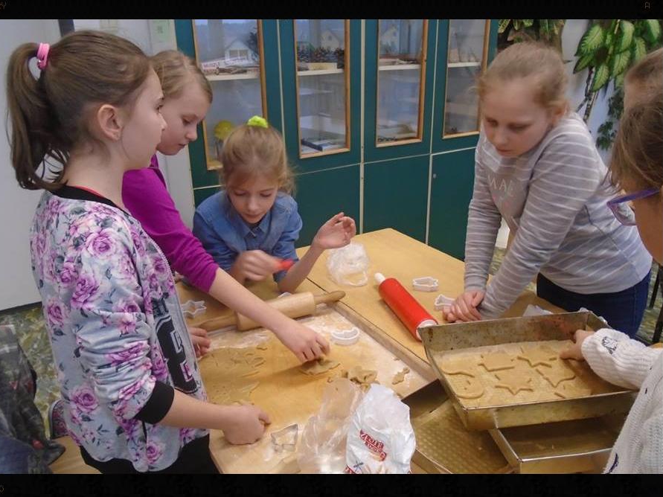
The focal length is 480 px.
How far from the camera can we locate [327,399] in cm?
75

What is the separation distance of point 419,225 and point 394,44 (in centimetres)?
92

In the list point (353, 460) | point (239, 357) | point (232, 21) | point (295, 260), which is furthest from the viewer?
point (232, 21)

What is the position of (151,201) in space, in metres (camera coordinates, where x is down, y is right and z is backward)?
(-0.09, -0.34, -0.92)

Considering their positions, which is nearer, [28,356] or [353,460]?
[353,460]

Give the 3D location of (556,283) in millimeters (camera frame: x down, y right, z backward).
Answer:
(84, 536, -1156)

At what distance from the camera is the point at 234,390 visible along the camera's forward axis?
834mm

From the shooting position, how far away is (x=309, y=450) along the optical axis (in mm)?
682

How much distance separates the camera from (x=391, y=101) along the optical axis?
2426 mm

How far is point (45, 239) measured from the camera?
61 cm

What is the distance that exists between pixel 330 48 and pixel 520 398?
1749 mm

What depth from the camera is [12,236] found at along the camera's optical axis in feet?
7.44

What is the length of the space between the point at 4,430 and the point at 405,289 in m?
0.81

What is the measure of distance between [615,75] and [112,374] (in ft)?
10.8

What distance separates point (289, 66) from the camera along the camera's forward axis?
1.95 meters

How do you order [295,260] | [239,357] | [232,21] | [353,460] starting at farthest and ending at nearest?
[232,21], [295,260], [239,357], [353,460]

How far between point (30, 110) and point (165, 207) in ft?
1.11

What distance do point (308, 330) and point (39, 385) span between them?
1.53 m

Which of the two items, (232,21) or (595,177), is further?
(232,21)

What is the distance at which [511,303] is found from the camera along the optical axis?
105 cm

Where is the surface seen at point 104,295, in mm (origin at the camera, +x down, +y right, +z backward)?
(55, -268, -567)

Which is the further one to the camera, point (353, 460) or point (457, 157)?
point (457, 157)

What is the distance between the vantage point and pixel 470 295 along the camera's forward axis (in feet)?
3.50
